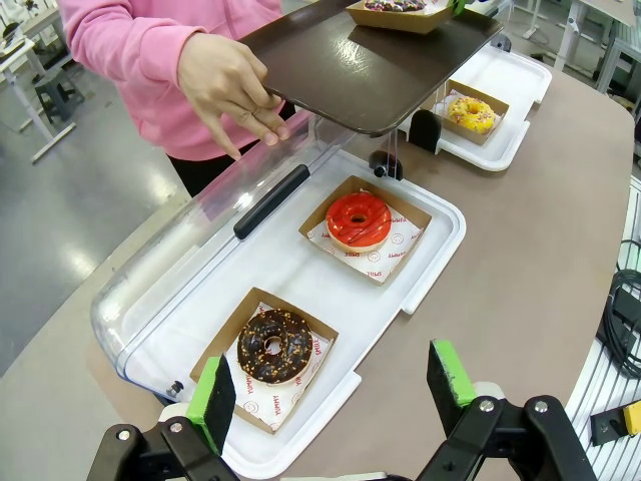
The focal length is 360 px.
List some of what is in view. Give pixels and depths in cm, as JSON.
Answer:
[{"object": "red-glazed donut", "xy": [357, 217], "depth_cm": 51.1}, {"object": "chocolate donut", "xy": [272, 347], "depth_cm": 42.4}, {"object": "yellow donut", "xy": [469, 112], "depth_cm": 60.9}, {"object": "worktop", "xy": [522, 261], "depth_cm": 48.0}]

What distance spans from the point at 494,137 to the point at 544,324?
1.160 feet

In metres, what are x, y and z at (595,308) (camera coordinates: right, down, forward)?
(0.410, 0.093, 0.425)

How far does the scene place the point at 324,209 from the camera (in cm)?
52.9

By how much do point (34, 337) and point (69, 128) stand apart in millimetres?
1799

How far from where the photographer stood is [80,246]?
1.767 m

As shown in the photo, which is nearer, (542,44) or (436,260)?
(436,260)

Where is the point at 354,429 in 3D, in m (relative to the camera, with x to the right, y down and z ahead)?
(0.039, 0.216, 0.389)

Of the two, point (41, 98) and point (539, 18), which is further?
point (539, 18)

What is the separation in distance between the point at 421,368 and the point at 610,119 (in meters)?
0.765

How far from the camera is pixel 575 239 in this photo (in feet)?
1.599

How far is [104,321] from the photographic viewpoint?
29.9 cm

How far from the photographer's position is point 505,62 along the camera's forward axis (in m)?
0.749

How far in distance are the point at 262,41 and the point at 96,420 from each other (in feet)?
5.177

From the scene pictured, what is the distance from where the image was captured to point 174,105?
22.16 inches

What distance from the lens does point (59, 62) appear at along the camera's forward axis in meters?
2.740

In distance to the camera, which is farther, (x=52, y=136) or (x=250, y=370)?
(x=52, y=136)

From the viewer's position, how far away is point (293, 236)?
532 mm
